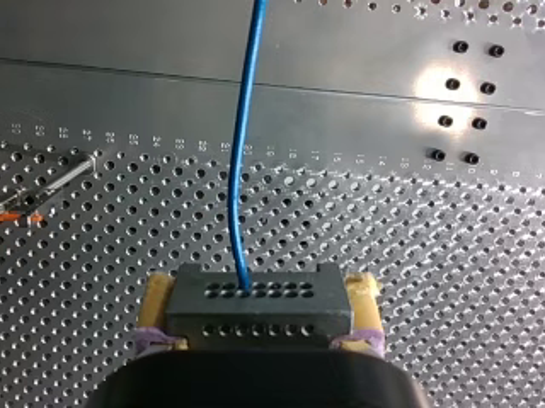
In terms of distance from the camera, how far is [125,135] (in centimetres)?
44.2

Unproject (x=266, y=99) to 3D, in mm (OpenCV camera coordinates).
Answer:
(-5, -89, 439)

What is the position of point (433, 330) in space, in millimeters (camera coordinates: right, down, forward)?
(159, 126, 512)

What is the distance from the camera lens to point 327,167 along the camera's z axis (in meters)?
0.46

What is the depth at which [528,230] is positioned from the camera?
0.48 meters

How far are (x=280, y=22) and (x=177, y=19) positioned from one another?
8.3 centimetres

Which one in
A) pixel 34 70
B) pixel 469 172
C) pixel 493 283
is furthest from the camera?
pixel 493 283

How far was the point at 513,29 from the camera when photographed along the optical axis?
43.3cm

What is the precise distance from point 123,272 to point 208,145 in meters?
0.15

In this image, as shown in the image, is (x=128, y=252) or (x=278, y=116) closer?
(x=278, y=116)

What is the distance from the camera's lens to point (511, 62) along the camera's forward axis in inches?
17.34

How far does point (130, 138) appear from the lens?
0.44m

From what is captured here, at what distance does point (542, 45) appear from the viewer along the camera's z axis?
43.8cm

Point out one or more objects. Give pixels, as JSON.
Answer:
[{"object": "dark connector", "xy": [252, 327]}]

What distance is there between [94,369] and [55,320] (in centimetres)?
6.5

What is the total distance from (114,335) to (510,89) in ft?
1.40

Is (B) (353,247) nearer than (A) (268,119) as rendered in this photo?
No

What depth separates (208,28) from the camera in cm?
42.1
